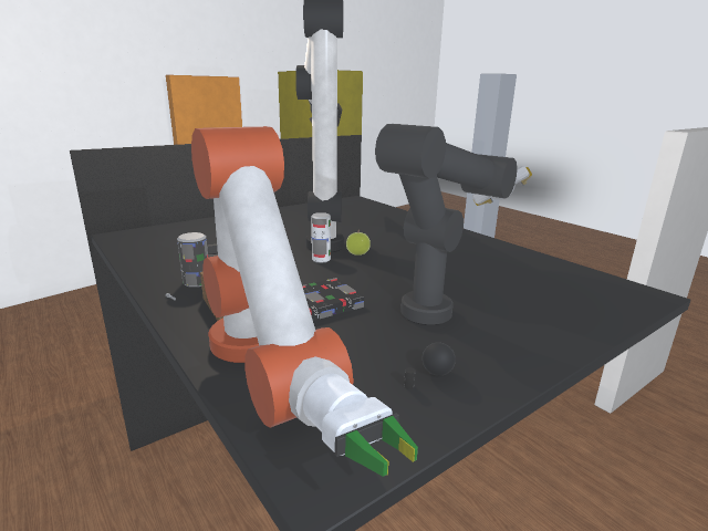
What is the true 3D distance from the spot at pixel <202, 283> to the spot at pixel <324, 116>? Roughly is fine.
2 ft.

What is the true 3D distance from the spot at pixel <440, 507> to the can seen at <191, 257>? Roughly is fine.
4 ft.

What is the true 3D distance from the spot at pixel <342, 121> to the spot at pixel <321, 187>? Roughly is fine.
3 ft.

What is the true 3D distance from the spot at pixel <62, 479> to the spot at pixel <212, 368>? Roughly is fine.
4 ft.

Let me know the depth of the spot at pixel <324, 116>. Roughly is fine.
4 ft.

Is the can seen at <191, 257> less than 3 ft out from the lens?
Nope.

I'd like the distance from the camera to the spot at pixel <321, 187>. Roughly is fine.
4 ft.

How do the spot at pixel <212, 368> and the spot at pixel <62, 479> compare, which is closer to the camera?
The spot at pixel <212, 368>.

